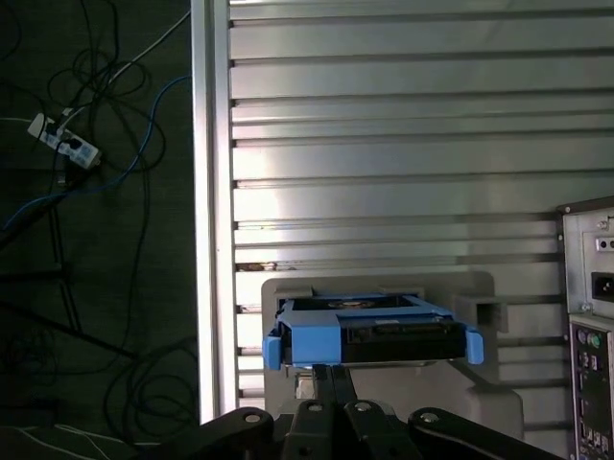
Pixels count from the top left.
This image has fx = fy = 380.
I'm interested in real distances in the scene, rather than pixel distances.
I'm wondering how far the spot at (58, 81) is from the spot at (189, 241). 66.5 cm
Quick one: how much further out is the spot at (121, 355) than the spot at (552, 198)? 81.7 cm
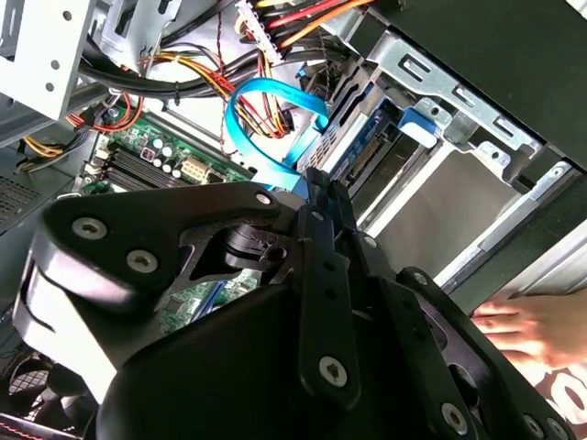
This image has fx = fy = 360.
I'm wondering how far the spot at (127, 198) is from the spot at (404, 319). 7.2 cm
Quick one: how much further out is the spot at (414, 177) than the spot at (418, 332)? 8.8 cm
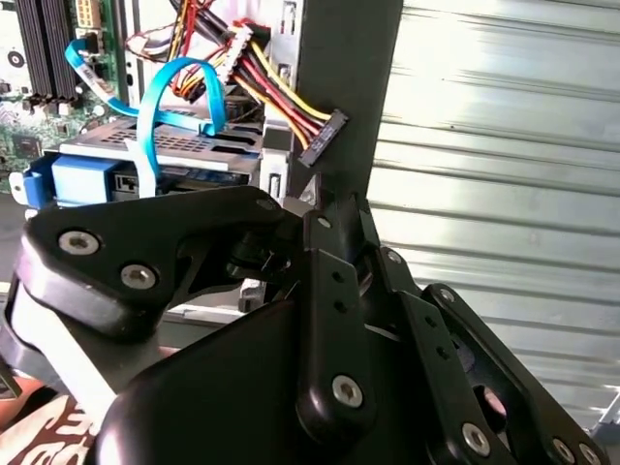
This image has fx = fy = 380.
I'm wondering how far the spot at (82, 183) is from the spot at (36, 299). 14.7 cm
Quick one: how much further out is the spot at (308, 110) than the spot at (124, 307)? 8.4 cm
